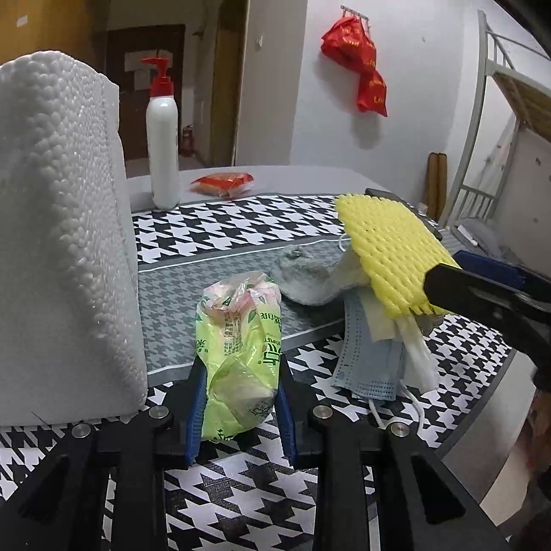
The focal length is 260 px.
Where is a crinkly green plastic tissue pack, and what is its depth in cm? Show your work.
Position in the image: (237, 360)
Edges: (198, 356), (279, 356)
Apparent size = 279 - 198 = 81 px
Real size: about 3.6 cm
Depth = focal length * real size / apparent size = 260 * 3.6 / 81 = 11.6 cm
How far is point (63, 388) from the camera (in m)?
0.097
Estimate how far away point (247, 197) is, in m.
0.355
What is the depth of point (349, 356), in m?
0.165
